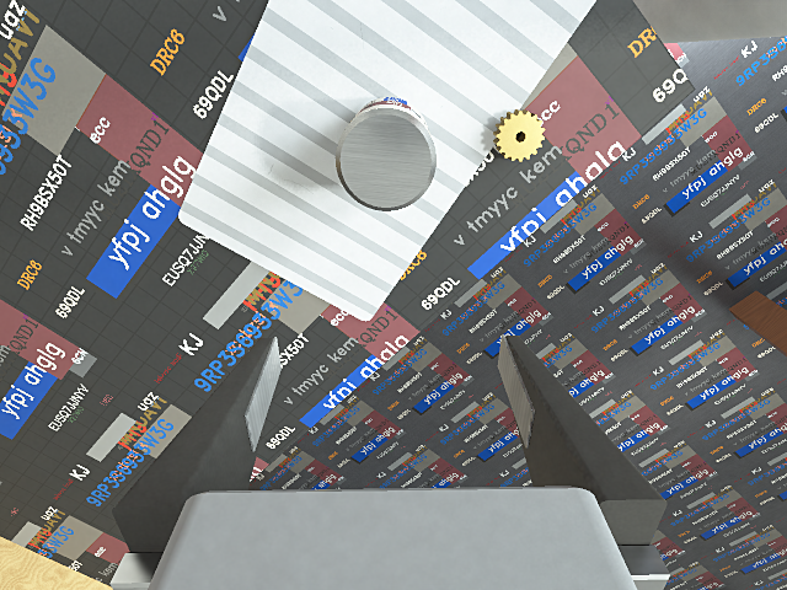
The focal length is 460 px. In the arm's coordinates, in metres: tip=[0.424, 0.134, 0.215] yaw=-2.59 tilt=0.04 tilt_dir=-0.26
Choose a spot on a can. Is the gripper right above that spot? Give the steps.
Can: at (386, 155)
Going straight down, the gripper lands at: (396, 179)
Error right in the image ≈ -0.007 m
Error up in the image ≈ 0.017 m
Image right, in the arm's axes = (cos(yaw), sin(yaw)) = (cos(-2.59), sin(-2.59)) = (-0.852, -0.524)
Image up, in the arm's axes = (-sin(yaw), cos(yaw)) = (0.524, -0.852)
Move = error right × image right + error up × image up = -0.007 × (-0.852, -0.524) + 0.017 × (0.524, -0.852) = (0.015, -0.011) m
New position = tip + move = (0.424, 0.134) + (0.015, -0.011) = (0.439, 0.123) m
Distance to move = √(0.015² + (-0.011)²) = 0.019 m
Lined up (within 0.02 m)? 0.019 < 0.02, so yes
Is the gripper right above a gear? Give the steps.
Gear: at (526, 137)
Going straight down, the gripper lands at: (396, 179)
Error right in the image ≈ 0.116 m
Error up in the image ≈ 0.017 m
Image right, in the arm's axes = (cos(yaw), sin(yaw)) = (cos(-2.59), sin(-2.59)) = (-0.852, -0.524)
Image up, in the arm's axes = (-sin(yaw), cos(yaw)) = (0.524, -0.852)
Move = error right × image right + error up × image up = 0.116 × (-0.852, -0.524) + 0.017 × (0.524, -0.852) = (-0.090, -0.075) m
New position = tip + move = (0.424, 0.134) + (-0.090, -0.075) = (0.334, 0.059) m
Distance to move = √((-0.090)² + (-0.075)²) = 0.117 m
Lined up (within 0.02 m)? 0.117 ≥ 0.02, so no
